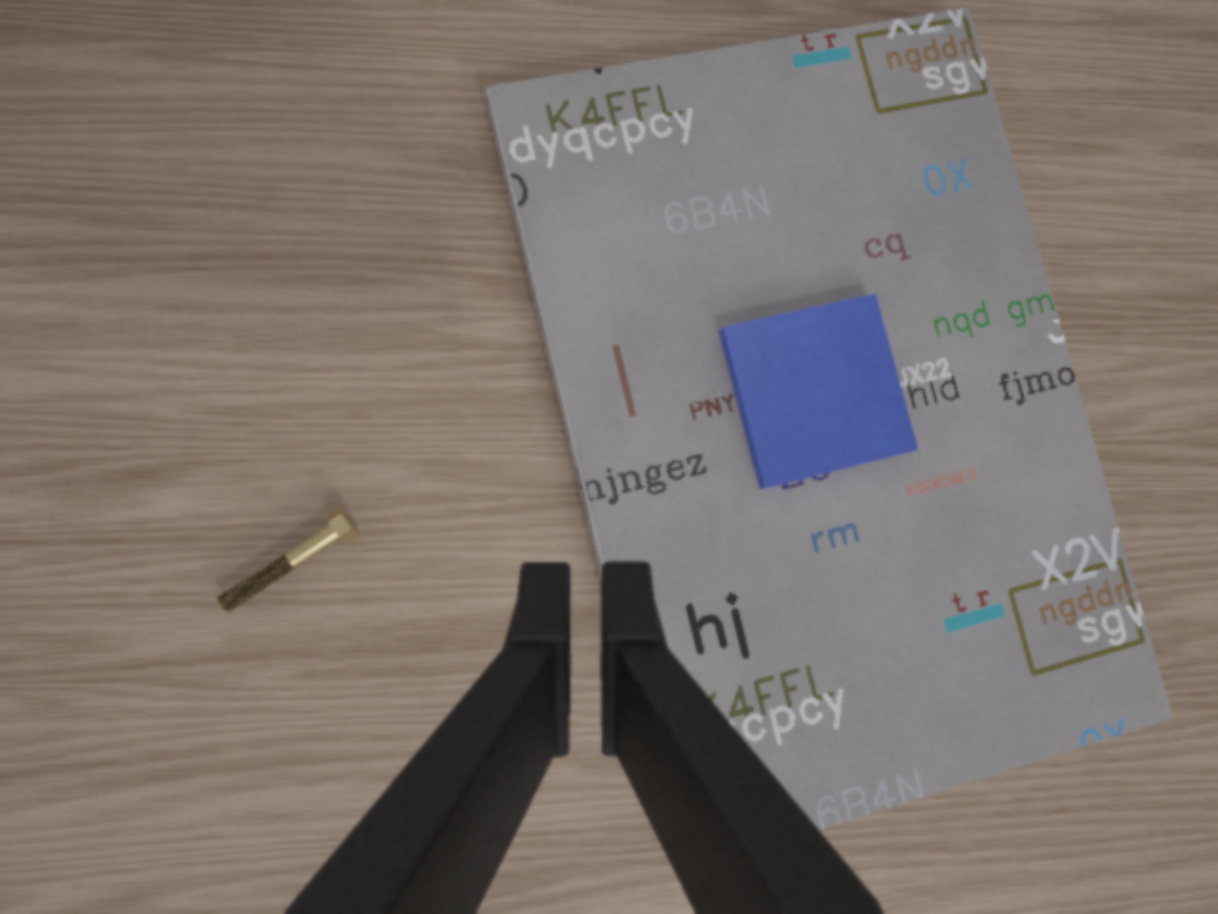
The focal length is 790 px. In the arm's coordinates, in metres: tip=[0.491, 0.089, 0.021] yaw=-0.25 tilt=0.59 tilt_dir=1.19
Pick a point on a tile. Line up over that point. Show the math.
Tile: at (817, 391)
Spot straight below the gripper: (553, 581)
Error right in the picture ≈ 0.081 m
Error up in the picture ≈ 0.059 m
Picture right, in the arm's axes = (cos(yaw), sin(yaw)) = (cos(-0.25), sin(-0.25)) = (0.969, -0.247)
Picture up, in the arm's axes = (-sin(yaw), cos(yaw)) = (0.247, 0.969)
Move = error right × picture right + error up × picture up = 0.081 × (0.969, -0.247) + 0.059 × (0.247, 0.969) = (0.093, 0.037) m
Target = tip + move = (0.491, 0.089) + (0.093, 0.037) = (0.584, 0.126) m
Distance to move = √(0.093² + 0.037²) = 0.100 m
Lined up to begin with (within 0.02 m)? 0.100 ≥ 0.02, so no
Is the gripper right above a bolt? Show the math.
Bolt: at (292, 558)
Spot straight below the gripper: (553, 581)
Error right in the picture ≈ -0.077 m
Error up in the picture ≈ 0.007 m
Picture right, in the arm's axes = (cos(yaw), sin(yaw)) = (cos(-0.25), sin(-0.25)) = (0.969, -0.247)
Picture up, in the arm's axes = (-sin(yaw), cos(yaw)) = (0.247, 0.969)
Move = error right × picture right + error up × picture up = -0.077 × (0.969, -0.247) + 0.007 × (0.247, 0.969) = (-0.073, 0.026) m
Target = tip + move = (0.491, 0.089) + (-0.073, 0.026) = (0.418, 0.115) m
Distance to move = √((-0.073)² + 0.026²) = 0.077 m
Lined up (within 0.02 m)? 0.077 ≥ 0.02, so no
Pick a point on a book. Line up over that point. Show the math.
Book: at (874, 566)
Spot straight below the gripper: (553, 581)
Error right in the picture ≈ 0.101 m
Error up in the picture ≈ 0.004 m
Picture right, in the arm's axes = (cos(yaw), sin(yaw)) = (cos(-0.25), sin(-0.25)) = (0.969, -0.247)
Picture up, in the arm's axes = (-sin(yaw), cos(yaw)) = (0.247, 0.969)
Move = error right × picture right + error up × picture up = 0.101 × (0.969, -0.247) + 0.004 × (0.247, 0.969) = (0.099, -0.021) m
Target = tip + move = (0.491, 0.089) + (0.099, -0.021) = (0.590, 0.068) m
Distance to move = √(0.099² + (-0.021)²) = 0.101 m
Lined up to begin with (within 0.02 m)? 0.101 ≥ 0.02, so no
